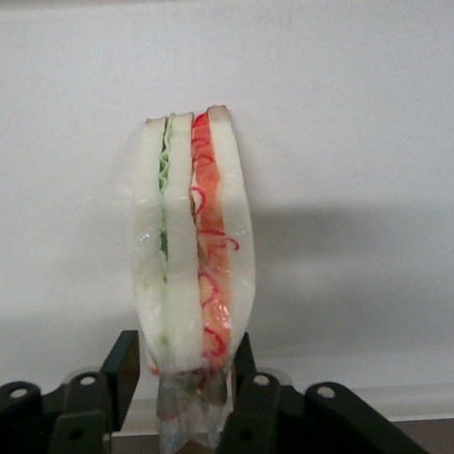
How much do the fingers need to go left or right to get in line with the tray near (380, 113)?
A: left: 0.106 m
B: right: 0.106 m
B: right: 0.106 m
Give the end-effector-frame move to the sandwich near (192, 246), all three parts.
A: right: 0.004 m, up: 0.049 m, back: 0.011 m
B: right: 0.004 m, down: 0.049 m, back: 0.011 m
A: right: 0.004 m, up: 0.049 m, back: 0.011 m
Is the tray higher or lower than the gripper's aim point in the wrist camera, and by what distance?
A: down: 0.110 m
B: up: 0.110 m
B: up: 0.110 m
